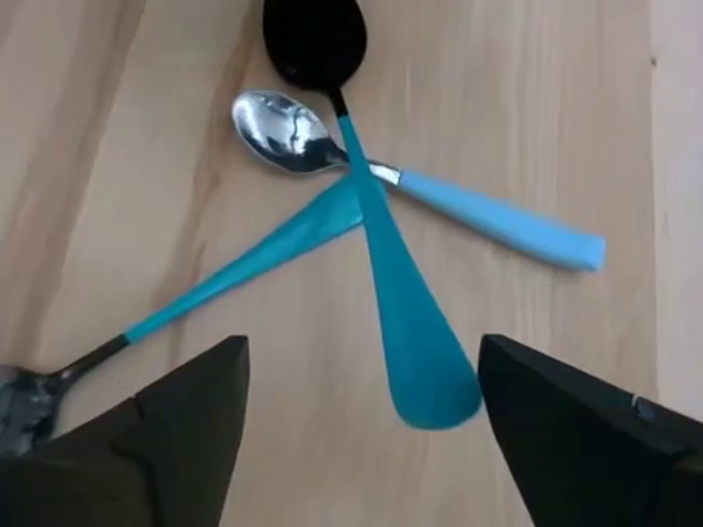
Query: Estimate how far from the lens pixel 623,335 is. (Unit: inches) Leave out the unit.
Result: 8
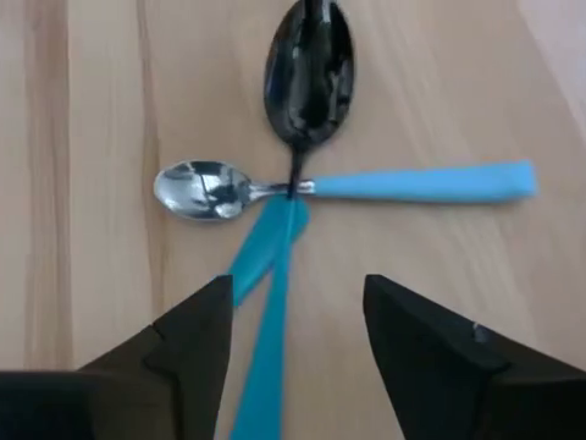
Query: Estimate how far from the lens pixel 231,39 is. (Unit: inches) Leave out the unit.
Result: 8
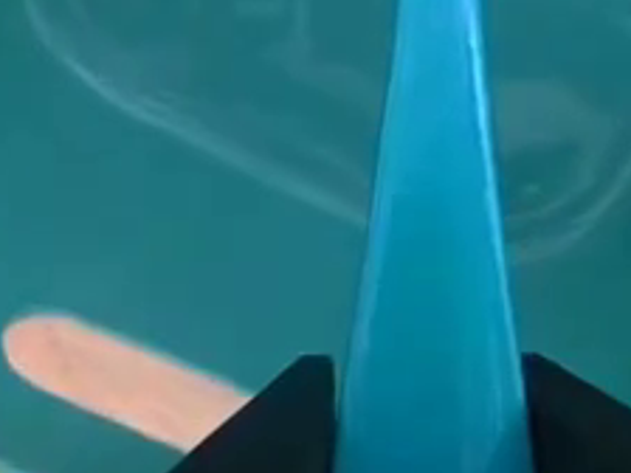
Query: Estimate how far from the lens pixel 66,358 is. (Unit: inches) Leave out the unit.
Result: 8
